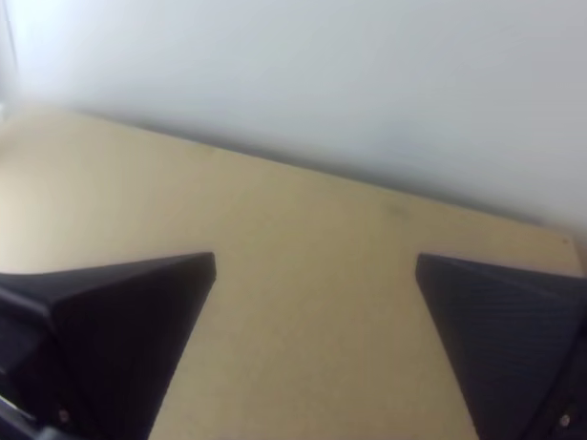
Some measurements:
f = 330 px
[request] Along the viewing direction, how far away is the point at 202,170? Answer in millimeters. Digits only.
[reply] 463
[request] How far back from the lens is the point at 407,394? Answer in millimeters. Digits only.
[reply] 264
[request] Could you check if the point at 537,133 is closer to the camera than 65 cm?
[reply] Yes
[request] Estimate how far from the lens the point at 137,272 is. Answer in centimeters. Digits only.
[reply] 7.1
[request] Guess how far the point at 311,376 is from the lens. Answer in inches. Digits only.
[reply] 11.0
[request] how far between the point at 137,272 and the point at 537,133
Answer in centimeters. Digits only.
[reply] 57.4
